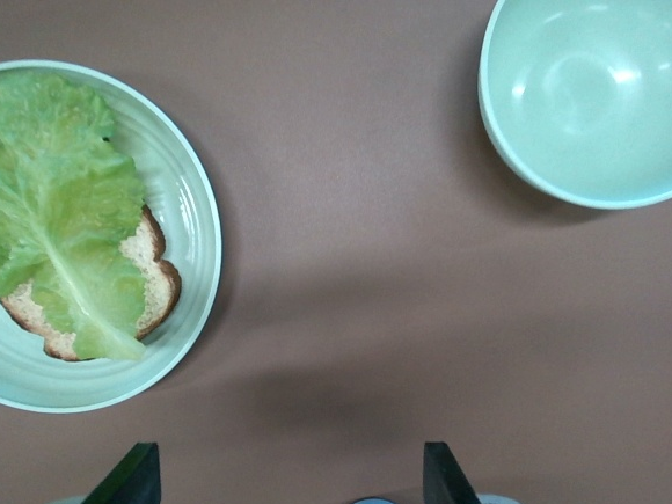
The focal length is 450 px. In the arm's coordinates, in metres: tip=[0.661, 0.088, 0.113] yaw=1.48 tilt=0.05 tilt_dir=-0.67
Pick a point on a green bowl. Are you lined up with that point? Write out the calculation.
Green bowl: pixel (584, 84)
Where the gripper would land: (310, 356)
Error right in the image ≈ 0.159 m
Error up in the image ≈ 0.158 m
Image right, in the arm's axes = (cos(yaw), sin(yaw)) = (cos(1.48), sin(1.48)) = (0.091, 0.996)
Image up, in the arm's axes = (-sin(yaw), cos(yaw)) = (-0.996, 0.091)
Move = error right * image right + error up * image up = 0.159 * (0.091, 0.996) + 0.158 * (-0.996, 0.091) = (-0.143, 0.173) m
Goal = tip + move = (0.661, 0.088) + (-0.143, 0.173) = (0.518, 0.261) m
Length of the move = sqrt((-0.143)^2 + 0.173^2) = 0.224 m
Lined up (within 0.02 m)? 0.224 >= 0.02, so no
